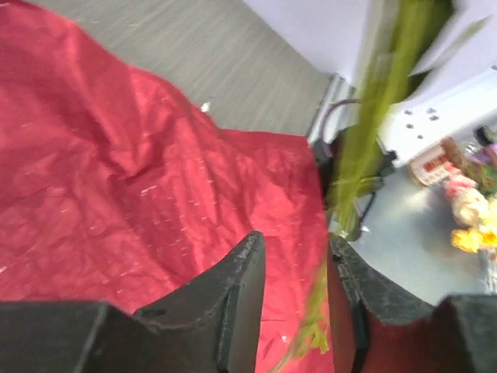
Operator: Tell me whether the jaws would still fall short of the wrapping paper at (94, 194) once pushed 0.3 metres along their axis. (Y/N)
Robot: N
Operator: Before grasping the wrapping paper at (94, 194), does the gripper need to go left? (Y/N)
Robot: Y
